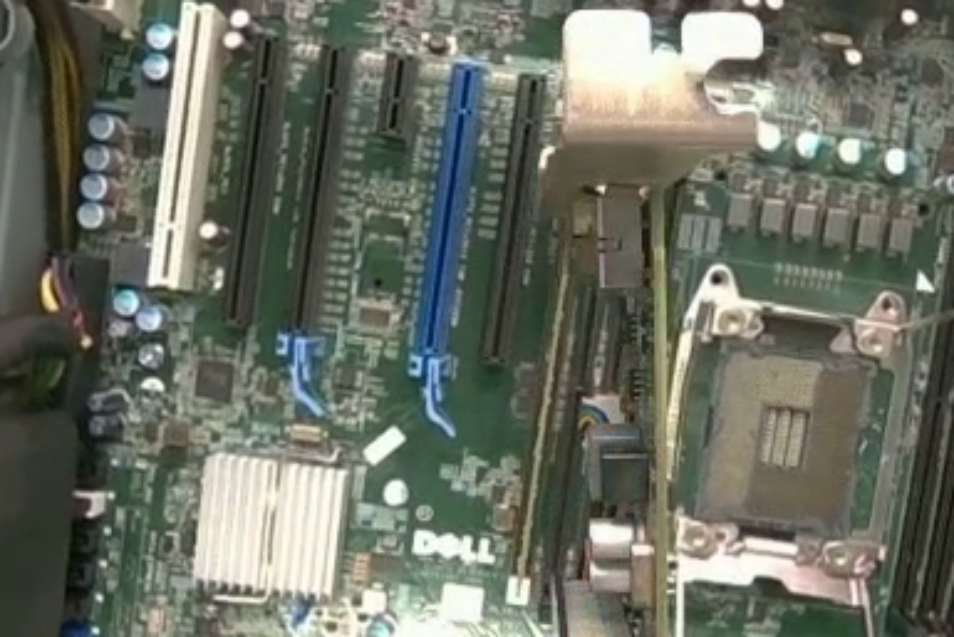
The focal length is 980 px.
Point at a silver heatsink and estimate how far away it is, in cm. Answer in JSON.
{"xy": [268, 524], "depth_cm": 30.4}
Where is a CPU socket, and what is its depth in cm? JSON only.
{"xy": [786, 430], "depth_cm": 31.5}
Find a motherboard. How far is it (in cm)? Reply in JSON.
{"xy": [353, 415], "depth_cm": 31.1}
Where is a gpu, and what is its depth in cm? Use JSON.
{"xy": [618, 343], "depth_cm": 31.0}
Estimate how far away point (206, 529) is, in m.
0.304
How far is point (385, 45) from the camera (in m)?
0.305
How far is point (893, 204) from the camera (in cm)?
31.3
